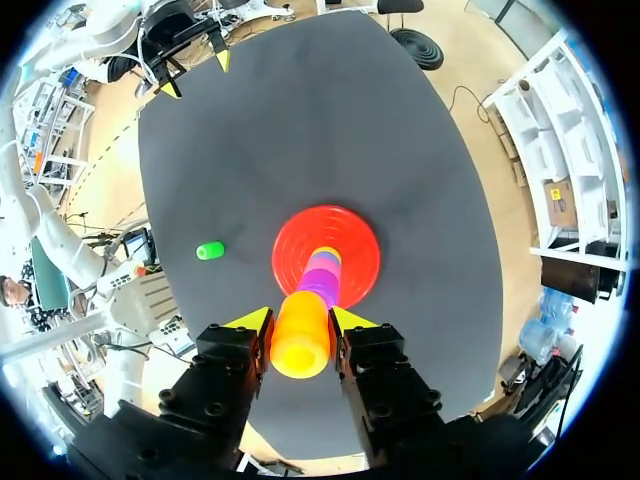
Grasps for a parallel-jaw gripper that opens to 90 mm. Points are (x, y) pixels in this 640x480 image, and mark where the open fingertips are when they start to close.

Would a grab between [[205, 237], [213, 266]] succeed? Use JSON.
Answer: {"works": true}

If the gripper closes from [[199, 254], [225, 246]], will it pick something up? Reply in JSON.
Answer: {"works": true}

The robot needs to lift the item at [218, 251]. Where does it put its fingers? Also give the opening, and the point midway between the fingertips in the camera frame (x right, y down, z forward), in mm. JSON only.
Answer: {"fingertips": [[210, 237], [215, 263]], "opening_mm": 45, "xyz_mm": [-164, 29, 340]}

